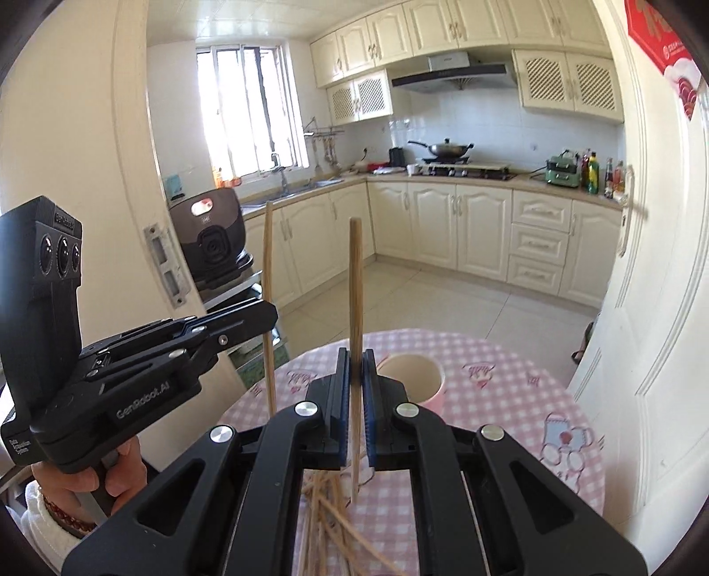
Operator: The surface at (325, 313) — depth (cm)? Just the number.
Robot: 185.6
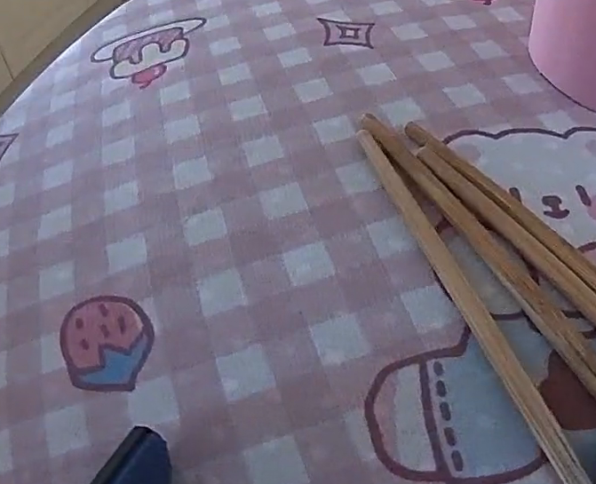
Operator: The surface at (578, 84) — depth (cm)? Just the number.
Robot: 16.7
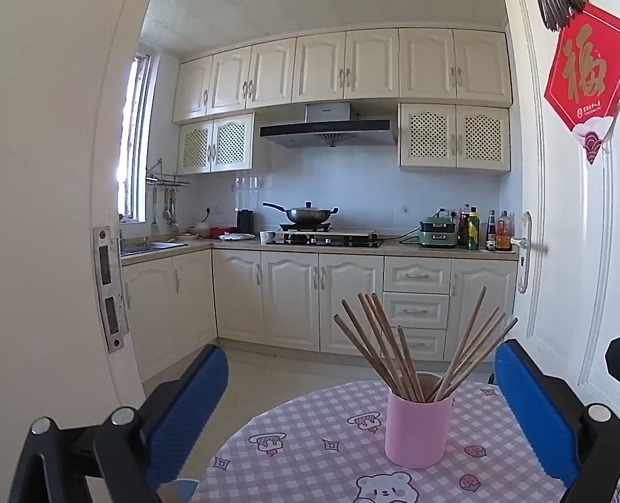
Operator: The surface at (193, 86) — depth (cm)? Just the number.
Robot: 239.8
